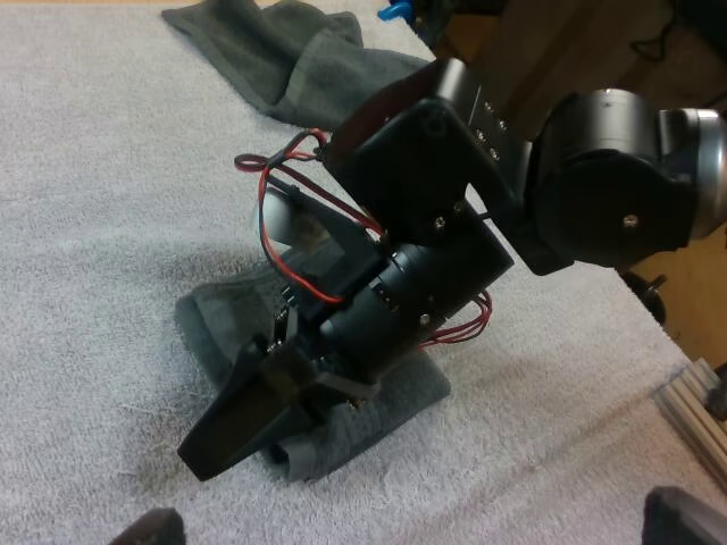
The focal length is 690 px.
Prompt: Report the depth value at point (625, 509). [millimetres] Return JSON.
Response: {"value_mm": 499}

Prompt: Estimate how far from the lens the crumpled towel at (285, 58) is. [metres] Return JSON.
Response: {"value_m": 0.617}

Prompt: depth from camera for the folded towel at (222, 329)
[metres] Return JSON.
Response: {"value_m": 0.434}

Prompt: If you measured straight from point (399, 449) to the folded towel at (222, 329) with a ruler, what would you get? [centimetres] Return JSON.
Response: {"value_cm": 13.6}

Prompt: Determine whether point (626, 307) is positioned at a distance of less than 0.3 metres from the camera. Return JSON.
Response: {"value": false}

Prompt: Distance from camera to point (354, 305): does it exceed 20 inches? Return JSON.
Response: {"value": false}

